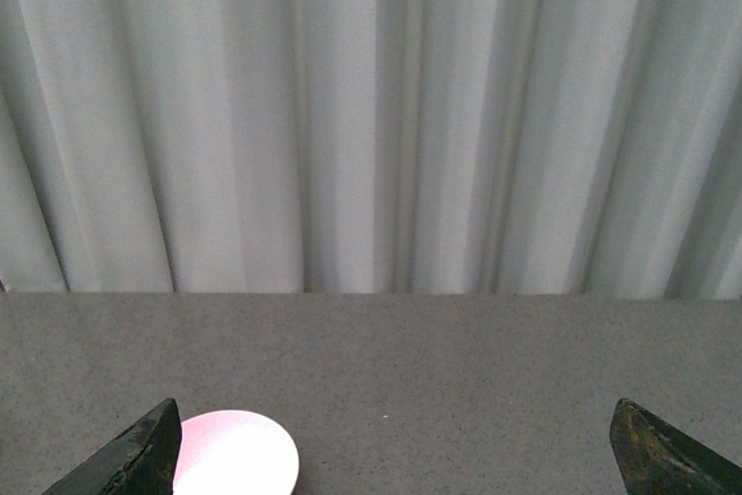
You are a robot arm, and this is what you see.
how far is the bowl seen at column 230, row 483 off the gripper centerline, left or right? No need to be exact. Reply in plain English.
Should be 10cm left.
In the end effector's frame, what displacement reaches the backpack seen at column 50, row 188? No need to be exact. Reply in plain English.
I don't see a backpack.
